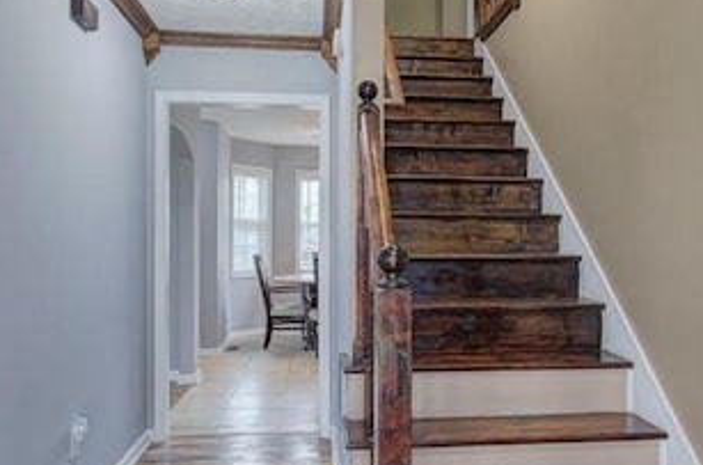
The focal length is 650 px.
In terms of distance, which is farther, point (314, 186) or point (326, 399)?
point (314, 186)

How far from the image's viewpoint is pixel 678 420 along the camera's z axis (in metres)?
1.95

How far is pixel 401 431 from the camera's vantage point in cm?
153

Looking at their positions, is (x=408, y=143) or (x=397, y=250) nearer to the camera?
(x=397, y=250)

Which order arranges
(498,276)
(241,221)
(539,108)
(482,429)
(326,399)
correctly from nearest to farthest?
(482,429) → (498,276) → (539,108) → (326,399) → (241,221)

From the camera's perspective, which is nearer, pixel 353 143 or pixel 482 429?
pixel 482 429

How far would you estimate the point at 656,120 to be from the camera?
2.12 meters

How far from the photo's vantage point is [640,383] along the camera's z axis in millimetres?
2176

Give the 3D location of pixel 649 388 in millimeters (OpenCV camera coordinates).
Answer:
(1005, 526, 2117)

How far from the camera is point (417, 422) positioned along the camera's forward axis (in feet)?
7.10

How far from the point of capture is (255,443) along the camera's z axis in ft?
12.7

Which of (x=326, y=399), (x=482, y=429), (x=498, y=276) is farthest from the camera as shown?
(x=326, y=399)

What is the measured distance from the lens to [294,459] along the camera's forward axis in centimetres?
358

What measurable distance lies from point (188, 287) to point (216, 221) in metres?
1.40

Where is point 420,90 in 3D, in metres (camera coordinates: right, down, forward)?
(0.42, -0.84, 3.86)

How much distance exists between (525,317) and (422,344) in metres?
0.41

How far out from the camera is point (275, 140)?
888cm

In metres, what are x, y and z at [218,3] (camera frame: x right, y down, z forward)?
(-0.70, -1.21, 3.51)

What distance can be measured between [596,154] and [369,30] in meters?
1.02

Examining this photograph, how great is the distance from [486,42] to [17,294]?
3.13m

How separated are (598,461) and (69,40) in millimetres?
2570

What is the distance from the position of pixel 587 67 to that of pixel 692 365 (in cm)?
131

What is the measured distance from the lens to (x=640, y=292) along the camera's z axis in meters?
2.22
